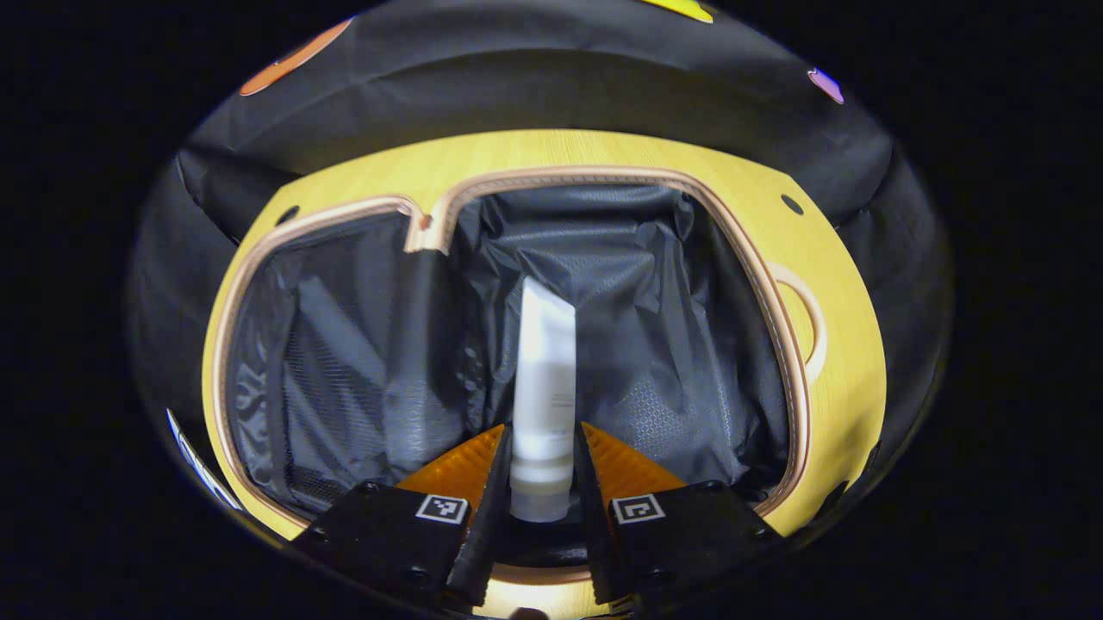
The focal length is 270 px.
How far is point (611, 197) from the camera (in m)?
0.204
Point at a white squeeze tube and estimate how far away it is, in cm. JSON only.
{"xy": [541, 468], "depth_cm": 11.4}
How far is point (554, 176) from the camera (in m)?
0.187
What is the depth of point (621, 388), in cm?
17.1
